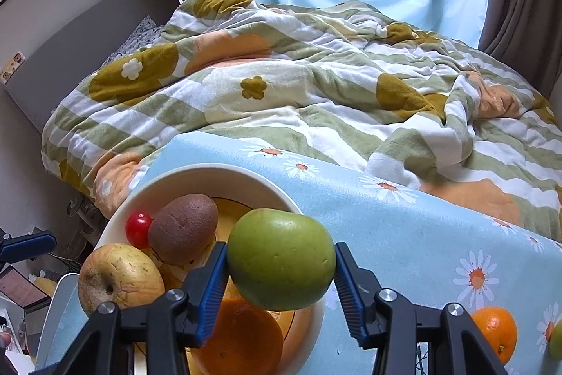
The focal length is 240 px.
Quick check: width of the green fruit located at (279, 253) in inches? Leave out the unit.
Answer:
1.9
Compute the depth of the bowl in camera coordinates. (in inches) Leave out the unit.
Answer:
7.8
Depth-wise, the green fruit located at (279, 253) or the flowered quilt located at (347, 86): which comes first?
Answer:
green fruit
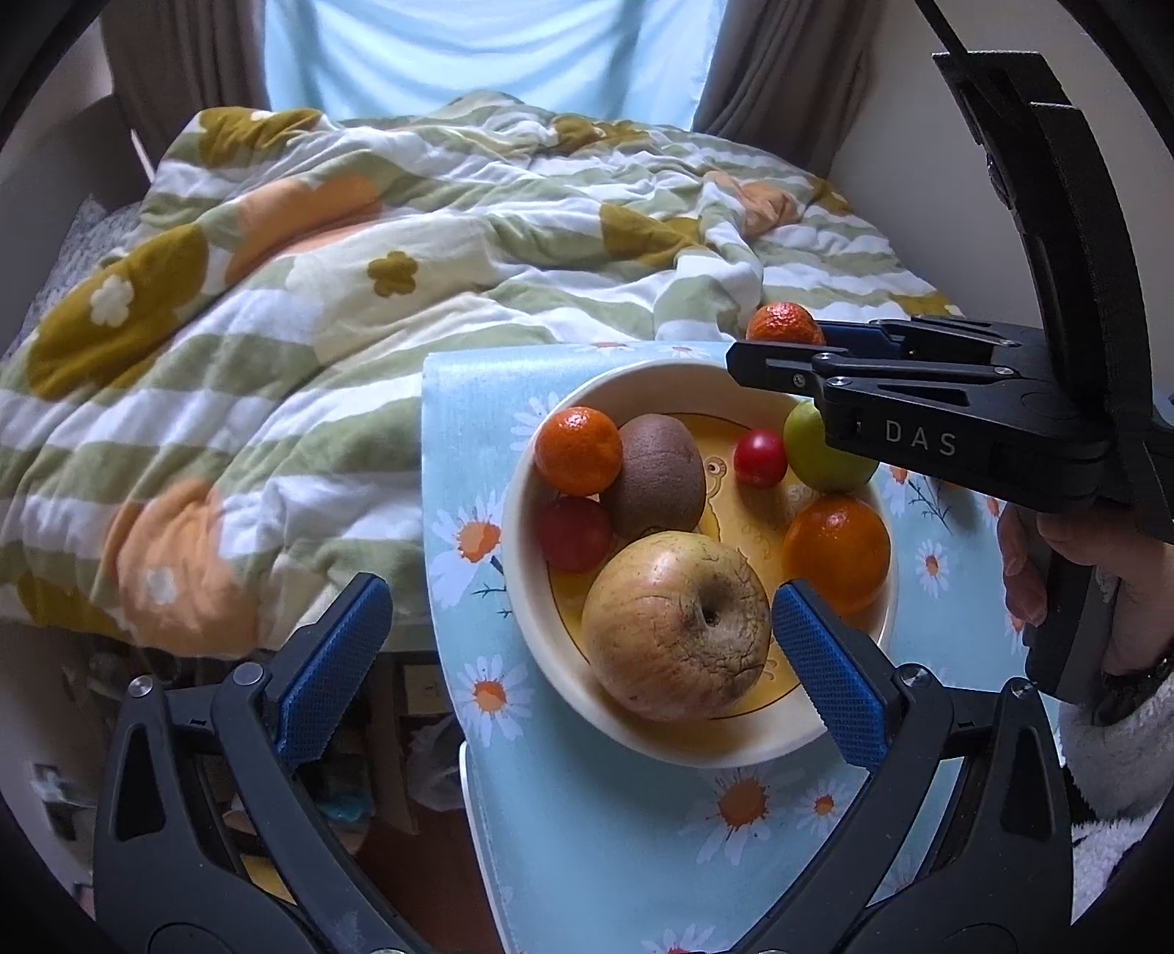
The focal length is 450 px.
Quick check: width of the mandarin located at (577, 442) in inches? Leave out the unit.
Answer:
1.4
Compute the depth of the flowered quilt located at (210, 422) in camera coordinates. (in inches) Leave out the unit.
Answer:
15.2
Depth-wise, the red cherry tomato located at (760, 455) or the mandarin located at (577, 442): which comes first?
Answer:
mandarin
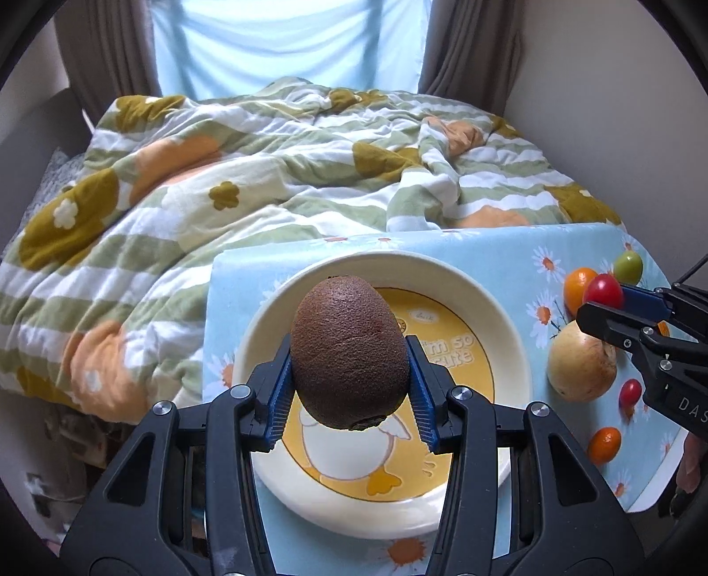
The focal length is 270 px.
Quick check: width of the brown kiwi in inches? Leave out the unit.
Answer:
1.7
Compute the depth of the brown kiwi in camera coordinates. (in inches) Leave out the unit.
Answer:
3.6
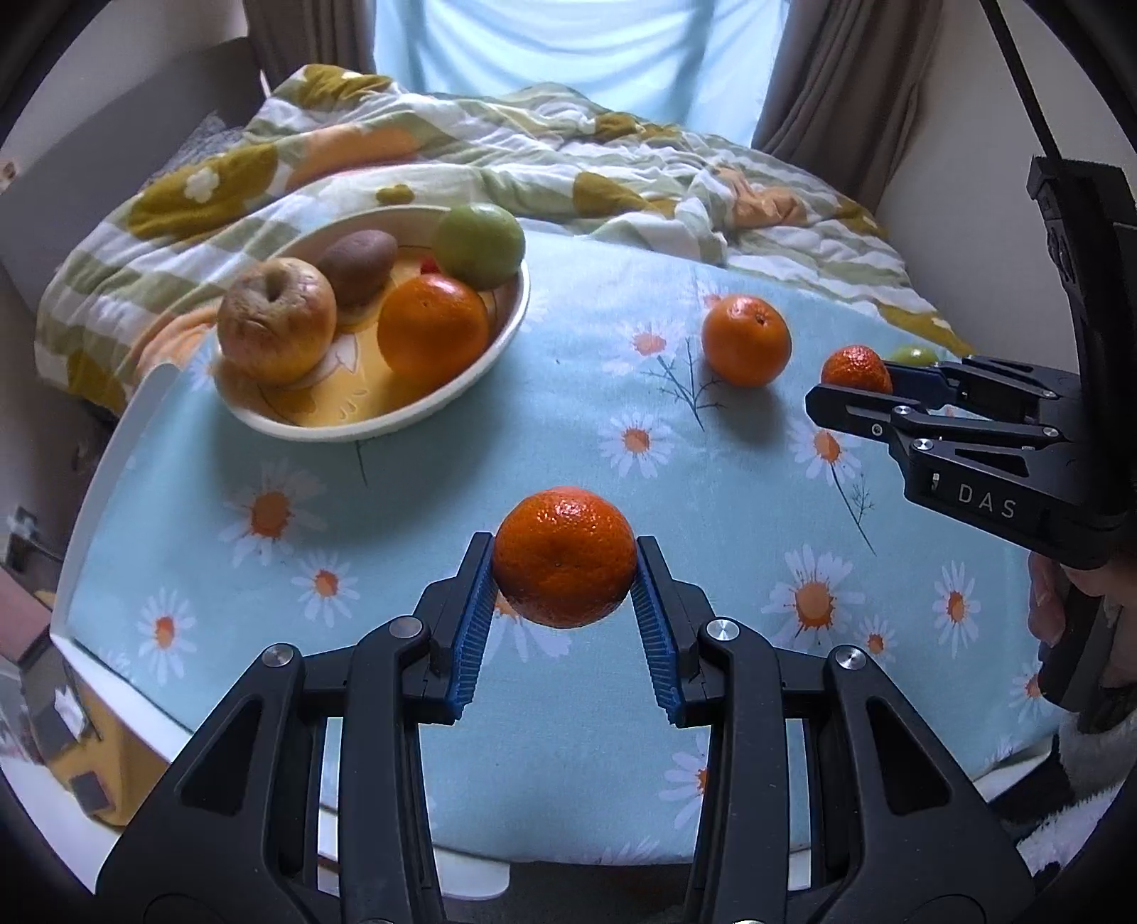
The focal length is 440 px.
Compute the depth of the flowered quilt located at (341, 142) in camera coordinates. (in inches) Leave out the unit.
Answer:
24.0
